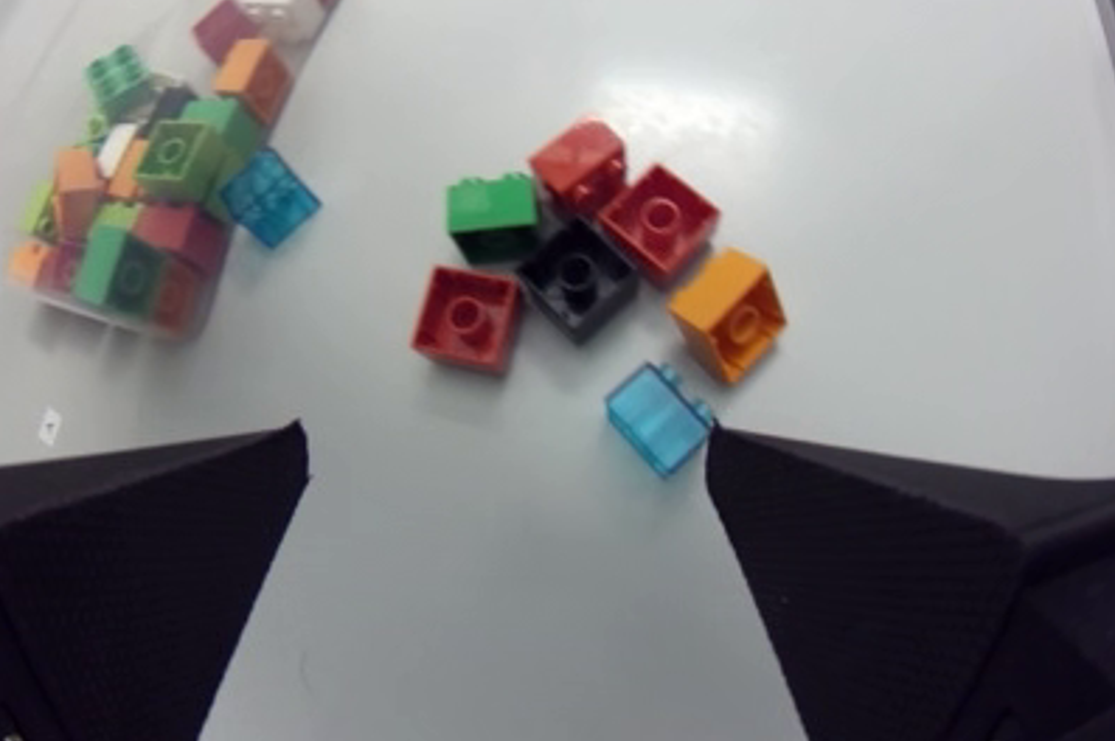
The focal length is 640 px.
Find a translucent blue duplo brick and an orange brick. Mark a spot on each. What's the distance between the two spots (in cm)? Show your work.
Translucent blue duplo brick: pixel (658, 419), depth ≈ 19.0 cm
Orange brick: pixel (728, 312), depth ≈ 19.9 cm
Gap across the image ≈ 4.1 cm
Depth gap = 19.9 − 19.0 = 0.9 cm
Distance = √(gap across the image² + depth gap²) = √(4.1² + 0.9²) = 4.2 cm
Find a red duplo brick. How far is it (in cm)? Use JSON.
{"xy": [464, 329], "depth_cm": 22.0}
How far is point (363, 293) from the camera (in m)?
0.257
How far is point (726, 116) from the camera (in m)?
0.254
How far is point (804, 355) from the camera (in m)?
0.214
